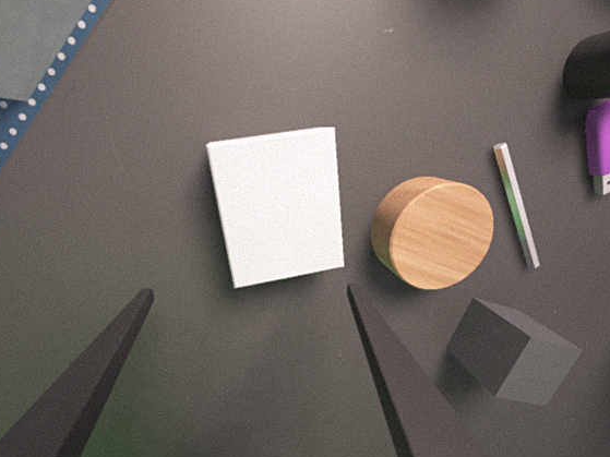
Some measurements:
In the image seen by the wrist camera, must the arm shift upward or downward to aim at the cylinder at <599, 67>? up
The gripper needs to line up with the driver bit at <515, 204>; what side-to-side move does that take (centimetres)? 13.4 cm to the right
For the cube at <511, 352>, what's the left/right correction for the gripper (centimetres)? 12.4 cm to the right
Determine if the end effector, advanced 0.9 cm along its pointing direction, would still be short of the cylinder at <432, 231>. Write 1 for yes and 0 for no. 1
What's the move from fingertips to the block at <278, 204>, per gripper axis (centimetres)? 1.1 cm to the right, 3.1 cm up, 1.2 cm forward
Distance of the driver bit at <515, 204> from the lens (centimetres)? roughly 15.5 cm
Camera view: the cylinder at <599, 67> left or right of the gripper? right
